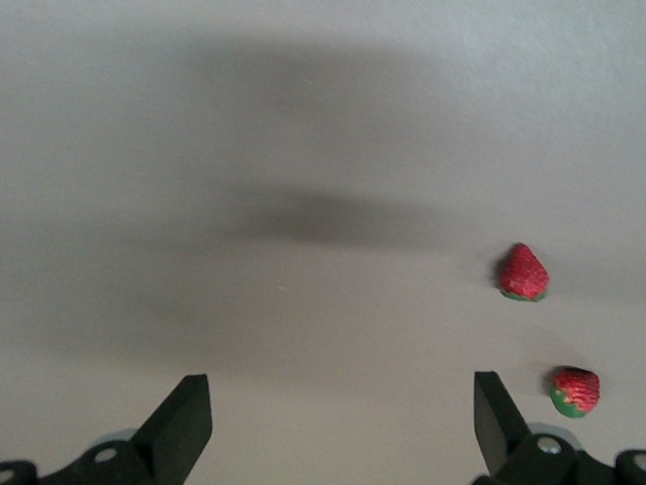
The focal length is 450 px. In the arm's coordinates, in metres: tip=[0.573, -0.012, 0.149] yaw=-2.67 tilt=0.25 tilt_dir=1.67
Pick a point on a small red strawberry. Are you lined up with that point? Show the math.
Small red strawberry: pixel (525, 278)
Going straight down, the gripper lands at: (374, 224)
Error right in the picture ≈ 0.102 m
Error up in the picture ≈ -0.029 m
Picture right, in the arm's axes = (cos(yaw), sin(yaw)) = (cos(-2.67), sin(-2.67)) = (-0.891, -0.454)
Picture up, in the arm's axes = (-sin(yaw), cos(yaw)) = (0.454, -0.891)
Move = error right * picture right + error up * picture up = 0.102 * (-0.891, -0.454) + (-0.029) * (0.454, -0.891) = (-0.104, -0.020) m
New position = tip + move = (0.573, -0.012) + (-0.104, -0.020) = (0.469, -0.032) m
Length of the move = sqrt((-0.104)^2 + (-0.020)^2) = 0.106 m
Lined up (within 0.02 m)? 0.106 >= 0.02, so no
